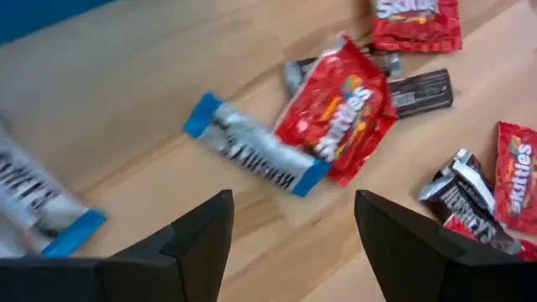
To guard the dark bar at (419,92) against a sideways collision with the blue-and-white candy at (251,151), on which side of the dark bar at (419,92) should a bumper go, right or left?

left

Would the dark bar at (419,92) have to shift left in the image to move horizontally toward the blue-and-white candy at (251,151)?

yes

If this image were a map with north pointing up, which of the dark bar at (419,92) or the blue-and-white candy at (251,151) would lie further north?

the dark bar

